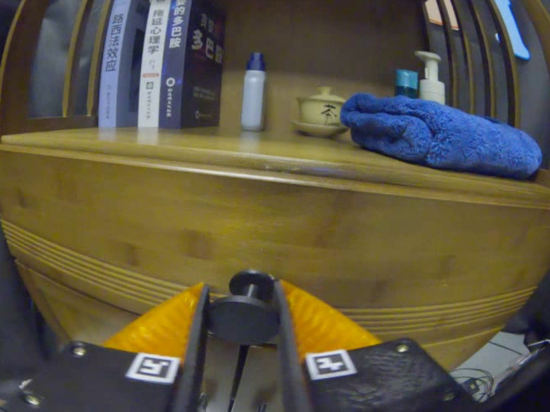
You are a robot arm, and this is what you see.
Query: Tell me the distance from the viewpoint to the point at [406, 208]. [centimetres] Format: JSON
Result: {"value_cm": 12.6}
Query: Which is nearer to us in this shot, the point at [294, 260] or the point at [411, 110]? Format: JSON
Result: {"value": "point at [294, 260]"}
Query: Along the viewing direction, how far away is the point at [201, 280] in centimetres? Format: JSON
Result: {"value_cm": 15.2}
